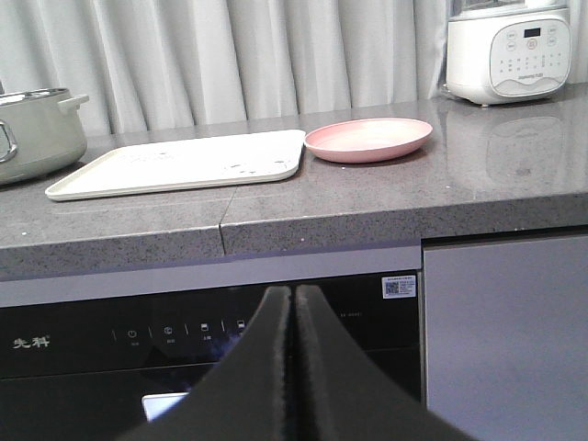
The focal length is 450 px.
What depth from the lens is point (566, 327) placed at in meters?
0.557

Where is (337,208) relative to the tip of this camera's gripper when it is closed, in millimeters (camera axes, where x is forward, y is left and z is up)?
(398, -50, 29)

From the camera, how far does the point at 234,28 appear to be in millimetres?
1050

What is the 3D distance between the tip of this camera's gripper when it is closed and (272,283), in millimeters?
442

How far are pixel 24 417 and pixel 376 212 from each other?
579 mm

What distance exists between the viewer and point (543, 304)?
54.6cm

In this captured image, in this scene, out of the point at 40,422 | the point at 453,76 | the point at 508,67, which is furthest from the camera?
the point at 453,76

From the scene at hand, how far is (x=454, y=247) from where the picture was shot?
1.718 feet

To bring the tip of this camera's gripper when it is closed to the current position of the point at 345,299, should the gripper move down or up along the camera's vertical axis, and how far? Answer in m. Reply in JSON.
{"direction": "down", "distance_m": 0.085}

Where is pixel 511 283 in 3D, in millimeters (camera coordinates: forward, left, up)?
(536, -254, -90)

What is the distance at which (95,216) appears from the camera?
591 millimetres

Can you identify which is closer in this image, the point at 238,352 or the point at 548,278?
the point at 238,352

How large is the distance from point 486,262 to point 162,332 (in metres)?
0.409

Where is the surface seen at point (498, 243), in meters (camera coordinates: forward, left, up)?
(0.518, -0.231, -0.042)

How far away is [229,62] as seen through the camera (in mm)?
1061

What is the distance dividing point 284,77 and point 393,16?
27.8cm

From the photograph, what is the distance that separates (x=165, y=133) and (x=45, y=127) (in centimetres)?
32.8

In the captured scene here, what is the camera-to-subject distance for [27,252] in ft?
1.749

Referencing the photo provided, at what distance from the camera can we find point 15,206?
672mm

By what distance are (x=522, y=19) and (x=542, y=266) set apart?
0.514 metres

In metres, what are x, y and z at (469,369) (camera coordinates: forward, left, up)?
(0.589, -0.226, -0.210)

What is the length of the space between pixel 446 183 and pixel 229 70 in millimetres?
685

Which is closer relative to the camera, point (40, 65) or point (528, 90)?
point (528, 90)

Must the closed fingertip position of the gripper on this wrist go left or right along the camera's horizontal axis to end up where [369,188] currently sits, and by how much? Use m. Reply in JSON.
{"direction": "right", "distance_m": 0.094}

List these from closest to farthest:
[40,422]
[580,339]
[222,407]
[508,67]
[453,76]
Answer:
1. [222,407]
2. [580,339]
3. [40,422]
4. [508,67]
5. [453,76]

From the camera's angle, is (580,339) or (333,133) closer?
(580,339)

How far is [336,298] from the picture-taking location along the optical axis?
0.561 m
